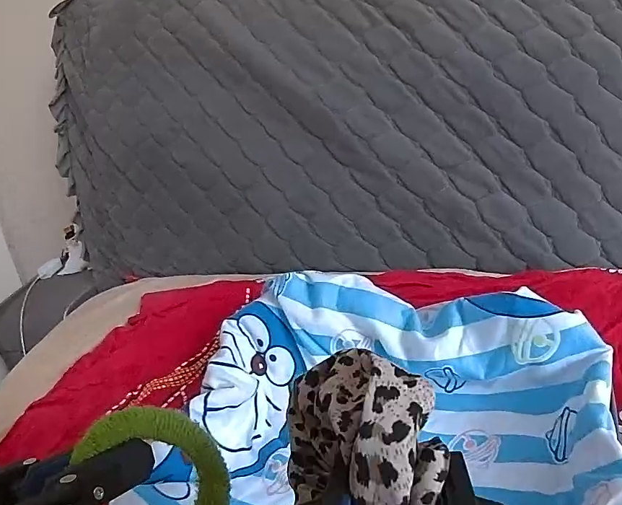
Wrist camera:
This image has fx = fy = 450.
Depth estimate for the spot at column 97, row 125, please.
[A] 47.8 cm
[B] 72.3 cm
=> B
Depth estimate for the leopard-print scrunchie at column 388, row 498, please.
[A] 8.2 cm
[B] 11.6 cm
=> A
Depth estimate for the spot at column 234, row 136, please.
[A] 63.7 cm
[B] 93.4 cm
[C] 43.5 cm
=> A
Depth estimate for the spot at column 260, row 161, please.
[A] 102.8 cm
[B] 63.3 cm
[C] 167.0 cm
[D] 39.0 cm
=> B
Depth estimate for the spot at column 535, row 360, please.
[A] 161.0 cm
[B] 49.3 cm
[C] 89.1 cm
[D] 27.3 cm
=> D
Depth estimate for the spot at column 252, row 216, please.
[A] 65.9 cm
[B] 42.7 cm
[C] 27.7 cm
[D] 101.7 cm
=> A
